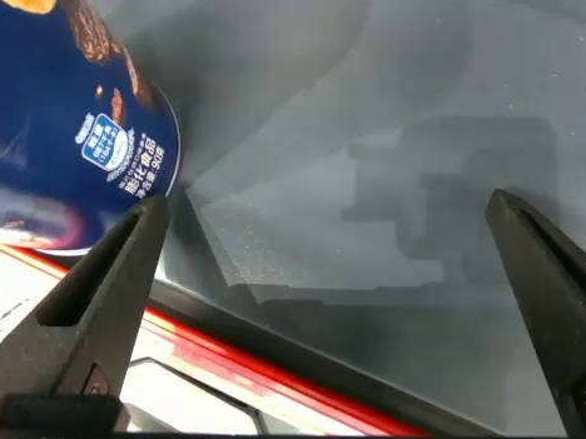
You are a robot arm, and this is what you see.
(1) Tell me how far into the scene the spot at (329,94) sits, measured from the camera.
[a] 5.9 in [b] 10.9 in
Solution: [a] 5.9 in
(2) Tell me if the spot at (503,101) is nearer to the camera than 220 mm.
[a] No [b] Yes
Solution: [b] Yes
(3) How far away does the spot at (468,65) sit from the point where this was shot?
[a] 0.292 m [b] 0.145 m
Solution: [b] 0.145 m
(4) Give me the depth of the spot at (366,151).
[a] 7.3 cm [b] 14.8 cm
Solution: [b] 14.8 cm
